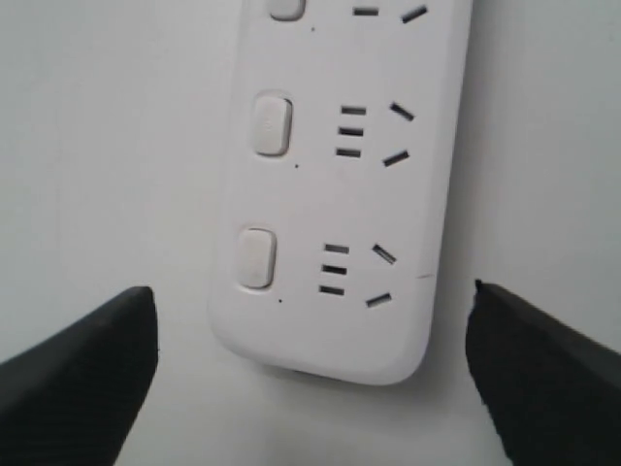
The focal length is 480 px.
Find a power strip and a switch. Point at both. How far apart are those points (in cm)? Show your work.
Power strip: pixel (347, 86), depth ~ 14.0 cm
Switch: pixel (257, 243), depth ~ 14.3 cm
Gap across the image ~ 5.3 cm
Depth gap = 14.3 - 14.0 = 0.3 cm
Total distance = sqrt(gap across the image**2 + depth gap**2) = sqrt(5.3**2 + 0.3**2) = 5.3 cm
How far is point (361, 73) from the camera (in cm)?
13.9
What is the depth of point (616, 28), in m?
0.150
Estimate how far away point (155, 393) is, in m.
0.186
